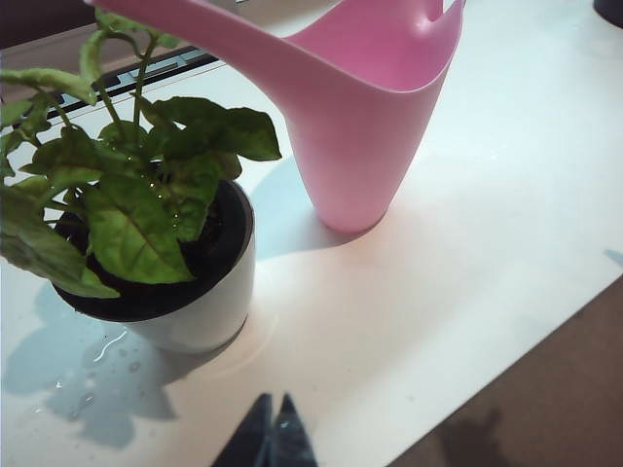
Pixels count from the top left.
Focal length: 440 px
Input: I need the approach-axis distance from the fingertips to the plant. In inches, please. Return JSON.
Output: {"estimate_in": 5.3}
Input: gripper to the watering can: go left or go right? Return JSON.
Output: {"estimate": "right"}
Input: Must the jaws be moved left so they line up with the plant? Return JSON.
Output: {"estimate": true}
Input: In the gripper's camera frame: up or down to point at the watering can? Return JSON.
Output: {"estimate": "up"}
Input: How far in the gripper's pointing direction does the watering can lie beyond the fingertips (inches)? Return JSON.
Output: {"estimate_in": 8.6}
